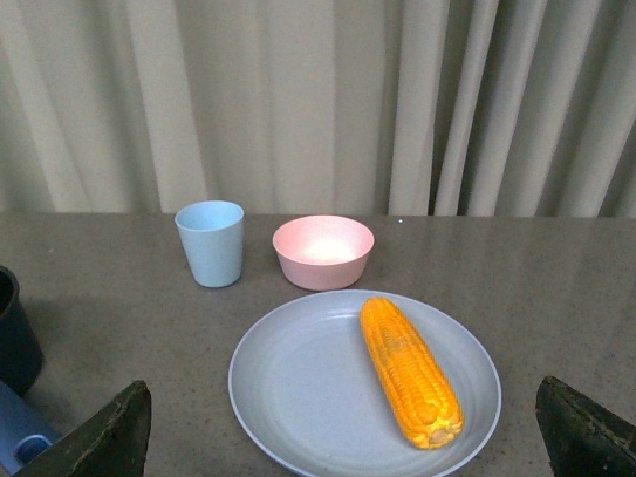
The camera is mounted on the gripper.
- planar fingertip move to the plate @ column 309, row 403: 0.00 m to the left / 0.21 m down
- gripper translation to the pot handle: 0.18 m to the left / 0.14 m down / 0.12 m forward
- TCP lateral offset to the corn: 0.08 m to the right
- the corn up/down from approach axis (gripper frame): 0.17 m down
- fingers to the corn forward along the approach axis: 0.17 m
